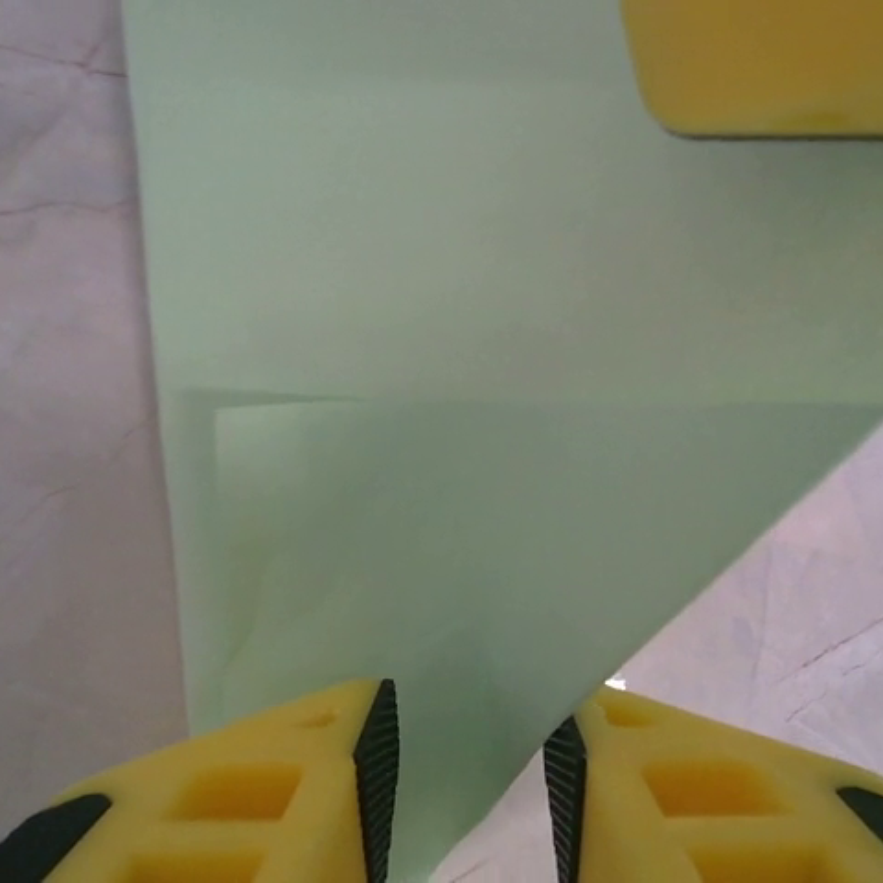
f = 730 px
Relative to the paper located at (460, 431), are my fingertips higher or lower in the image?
The fingertips are lower in the image.
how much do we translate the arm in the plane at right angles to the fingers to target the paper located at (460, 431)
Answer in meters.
Move 0.001 meters left and 0.029 meters up to align with the paper.
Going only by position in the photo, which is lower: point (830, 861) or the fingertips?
Point (830, 861) is lower in the photo.
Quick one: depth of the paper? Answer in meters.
Roughly 0.101 meters.
